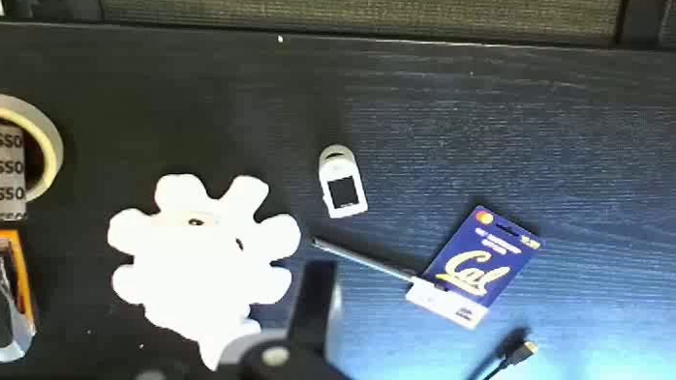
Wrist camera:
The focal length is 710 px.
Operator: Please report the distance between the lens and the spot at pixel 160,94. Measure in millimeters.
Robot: 634
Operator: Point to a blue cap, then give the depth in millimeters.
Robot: no blue cap in view
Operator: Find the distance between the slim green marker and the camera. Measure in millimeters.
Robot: slim green marker not found
